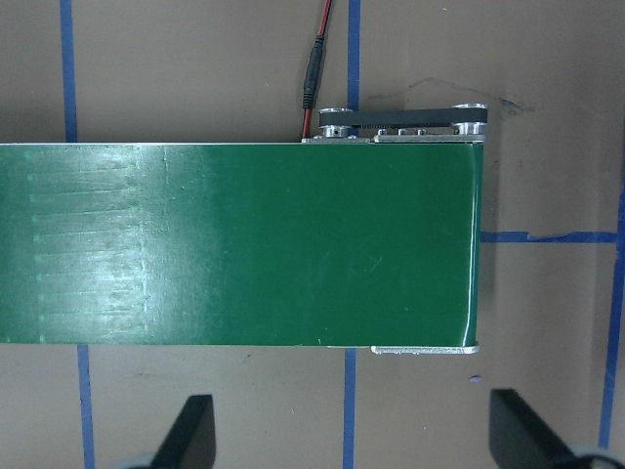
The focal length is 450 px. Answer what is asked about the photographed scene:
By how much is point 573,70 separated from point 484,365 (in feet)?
0.880

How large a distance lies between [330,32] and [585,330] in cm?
34.6

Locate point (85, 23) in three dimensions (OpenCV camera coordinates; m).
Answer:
(-0.197, -0.175, 0.379)

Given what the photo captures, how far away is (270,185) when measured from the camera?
13.05 inches

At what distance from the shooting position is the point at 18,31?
0.380 m

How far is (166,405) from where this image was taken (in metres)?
0.417

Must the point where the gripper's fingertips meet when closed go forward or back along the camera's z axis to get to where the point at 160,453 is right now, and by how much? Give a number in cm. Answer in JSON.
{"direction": "back", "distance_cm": 4.9}

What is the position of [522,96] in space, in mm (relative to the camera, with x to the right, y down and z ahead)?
(174, -115, 383)

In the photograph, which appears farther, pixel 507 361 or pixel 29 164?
pixel 507 361

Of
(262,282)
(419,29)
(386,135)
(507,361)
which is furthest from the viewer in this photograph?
(507,361)

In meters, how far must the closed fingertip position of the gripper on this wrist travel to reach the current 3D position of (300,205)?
0.192

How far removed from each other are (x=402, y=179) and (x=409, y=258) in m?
0.059

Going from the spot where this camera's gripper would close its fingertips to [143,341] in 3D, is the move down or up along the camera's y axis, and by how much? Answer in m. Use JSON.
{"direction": "down", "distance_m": 0.024}

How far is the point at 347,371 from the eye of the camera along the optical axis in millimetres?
412

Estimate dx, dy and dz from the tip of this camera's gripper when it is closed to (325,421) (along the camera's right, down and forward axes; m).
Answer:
(-0.004, 0.116, 0.259)

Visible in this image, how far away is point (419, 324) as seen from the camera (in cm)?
34.1

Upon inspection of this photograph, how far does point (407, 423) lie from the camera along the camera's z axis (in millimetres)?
418

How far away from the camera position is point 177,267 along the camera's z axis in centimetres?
34.0

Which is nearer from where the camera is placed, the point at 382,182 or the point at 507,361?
the point at 382,182

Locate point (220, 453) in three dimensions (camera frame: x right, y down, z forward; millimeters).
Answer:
(-92, 208, 423)

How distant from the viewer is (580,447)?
420 mm

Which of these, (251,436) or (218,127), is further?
(251,436)

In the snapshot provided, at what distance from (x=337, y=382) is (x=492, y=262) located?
0.177 metres

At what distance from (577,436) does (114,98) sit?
20.35 inches

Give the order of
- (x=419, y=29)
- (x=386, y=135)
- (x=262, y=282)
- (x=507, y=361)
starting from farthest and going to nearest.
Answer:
(x=507, y=361) → (x=419, y=29) → (x=262, y=282) → (x=386, y=135)

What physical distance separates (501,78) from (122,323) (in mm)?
366

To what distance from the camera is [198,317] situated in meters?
0.344
